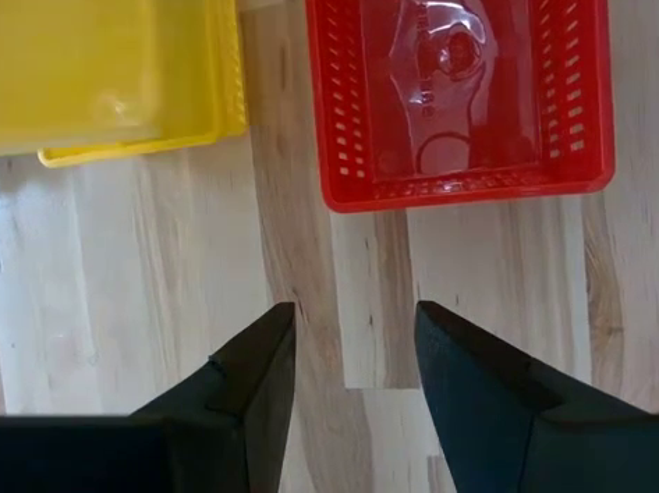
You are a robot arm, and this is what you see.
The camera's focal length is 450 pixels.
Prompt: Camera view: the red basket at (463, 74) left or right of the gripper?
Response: right

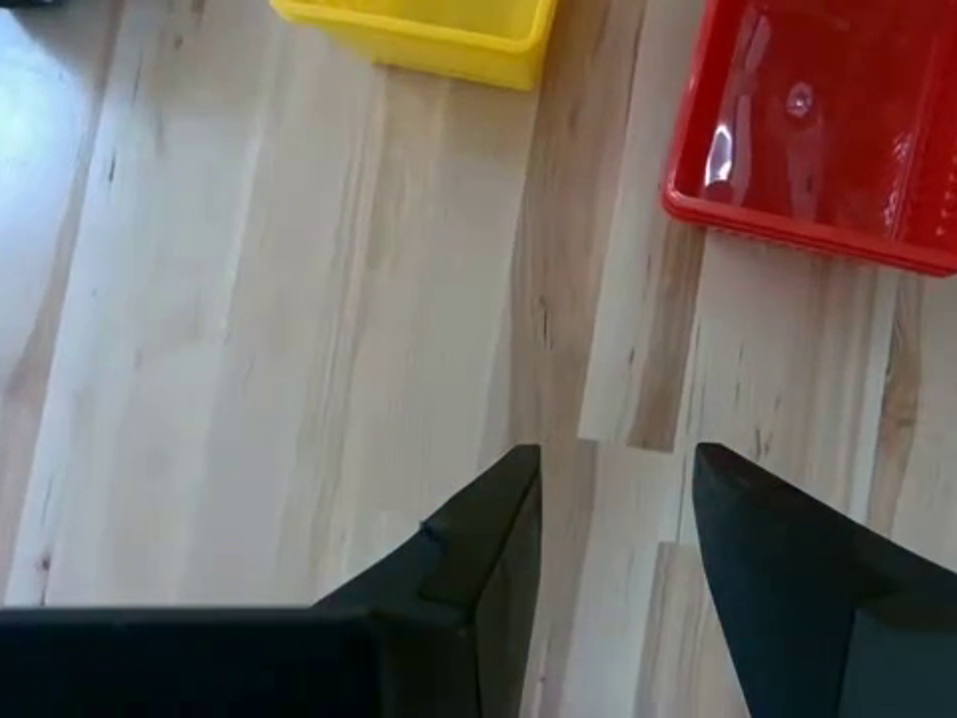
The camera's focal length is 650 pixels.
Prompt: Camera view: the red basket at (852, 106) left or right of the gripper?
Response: right

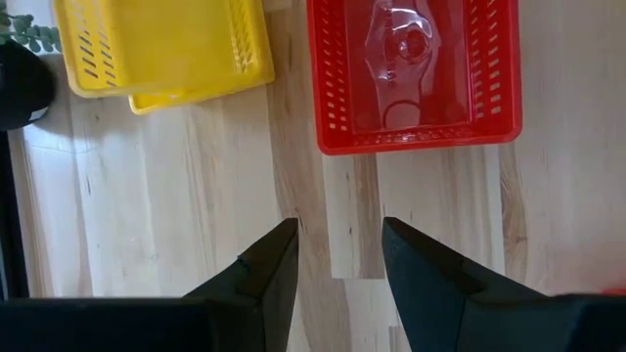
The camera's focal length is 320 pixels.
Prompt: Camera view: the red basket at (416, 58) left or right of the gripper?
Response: right

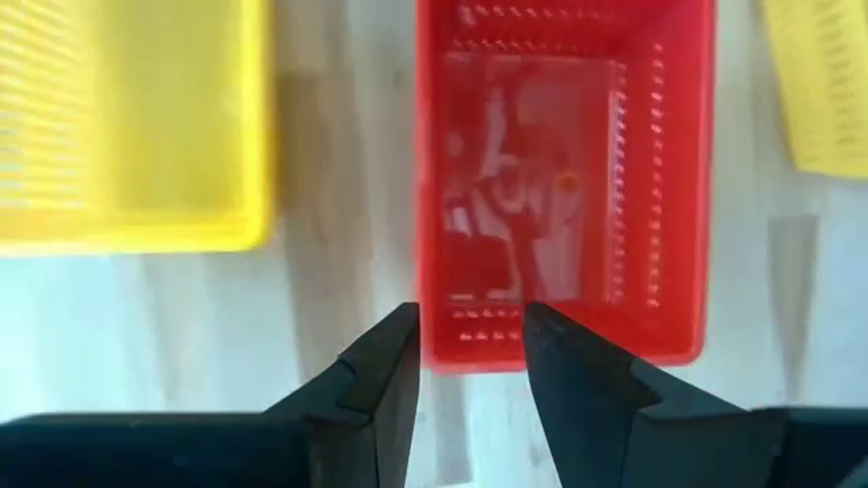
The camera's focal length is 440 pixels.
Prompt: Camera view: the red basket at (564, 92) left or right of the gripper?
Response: right

